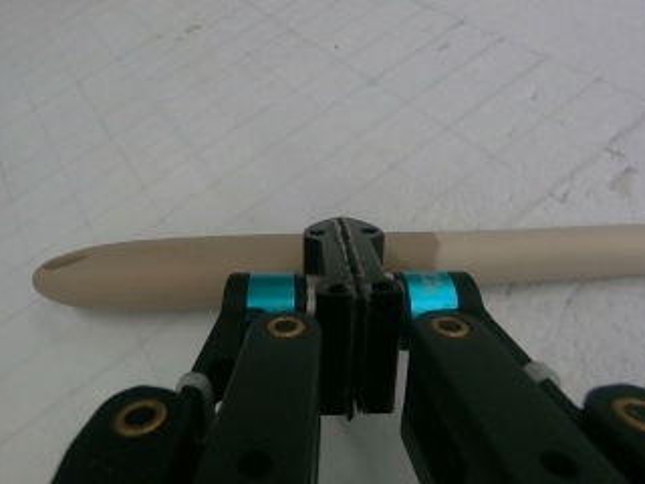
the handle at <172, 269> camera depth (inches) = 4
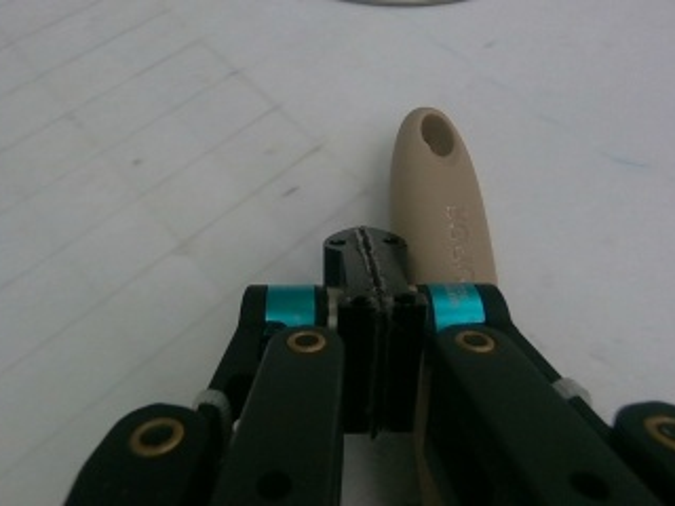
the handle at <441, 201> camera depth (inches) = 4
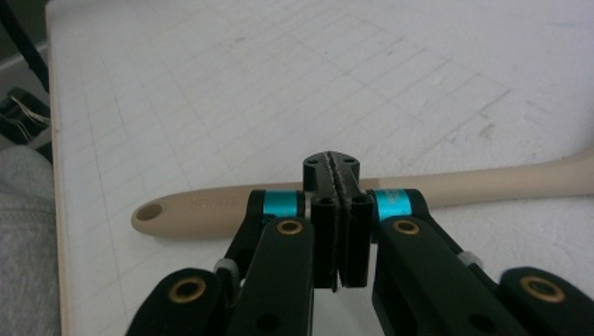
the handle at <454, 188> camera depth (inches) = 4
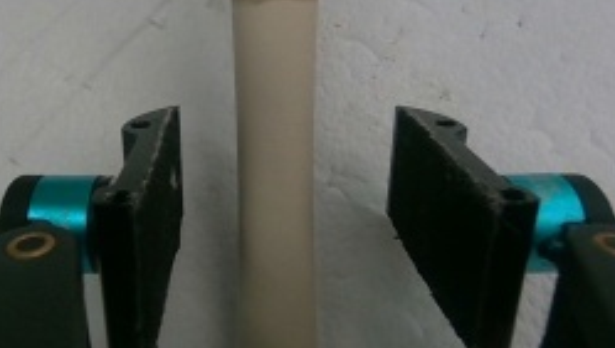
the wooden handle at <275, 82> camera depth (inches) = 3
